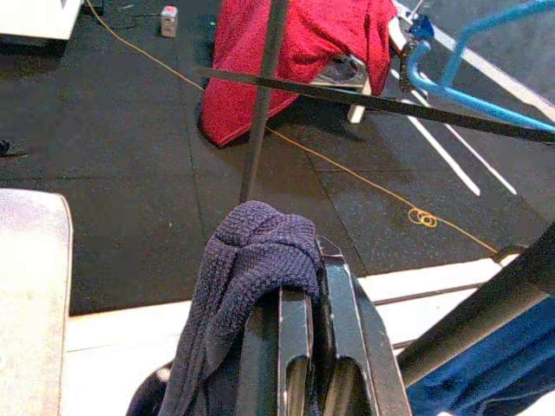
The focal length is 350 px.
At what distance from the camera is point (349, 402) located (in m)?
0.06

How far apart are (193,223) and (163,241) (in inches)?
4.20

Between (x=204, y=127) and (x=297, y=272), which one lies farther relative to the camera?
(x=204, y=127)

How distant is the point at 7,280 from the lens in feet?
1.51

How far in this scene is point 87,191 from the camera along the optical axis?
1.02 metres

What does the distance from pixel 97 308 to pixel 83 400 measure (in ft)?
0.65

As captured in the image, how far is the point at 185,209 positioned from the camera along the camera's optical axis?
106.3 cm

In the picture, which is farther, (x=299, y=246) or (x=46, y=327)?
(x=46, y=327)

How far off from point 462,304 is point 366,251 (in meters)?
0.99

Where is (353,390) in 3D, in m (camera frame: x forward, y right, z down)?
(0.064, 0.013, 0.033)

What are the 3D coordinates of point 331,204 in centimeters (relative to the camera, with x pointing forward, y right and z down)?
(123.1, 17.5, -0.8)

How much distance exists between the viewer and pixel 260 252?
3.28 inches

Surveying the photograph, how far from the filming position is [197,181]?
1.16 meters

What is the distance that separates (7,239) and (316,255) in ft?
1.89

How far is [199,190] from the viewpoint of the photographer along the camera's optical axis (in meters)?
1.13

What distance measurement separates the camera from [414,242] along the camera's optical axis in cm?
119.8

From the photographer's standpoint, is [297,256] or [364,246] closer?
[297,256]

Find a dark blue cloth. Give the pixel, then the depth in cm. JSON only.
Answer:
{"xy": [251, 260], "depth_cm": 8.5}
